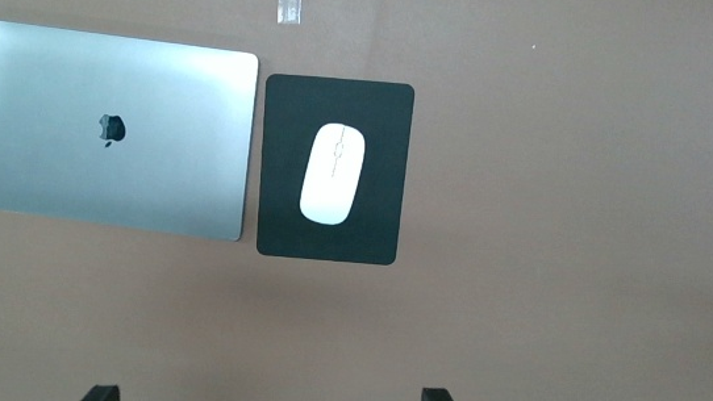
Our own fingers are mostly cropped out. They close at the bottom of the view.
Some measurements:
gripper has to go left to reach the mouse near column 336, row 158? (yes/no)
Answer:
no
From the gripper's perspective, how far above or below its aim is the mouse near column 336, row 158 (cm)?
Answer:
up by 8.0 centimetres
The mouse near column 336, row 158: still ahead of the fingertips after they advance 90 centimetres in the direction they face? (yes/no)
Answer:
no
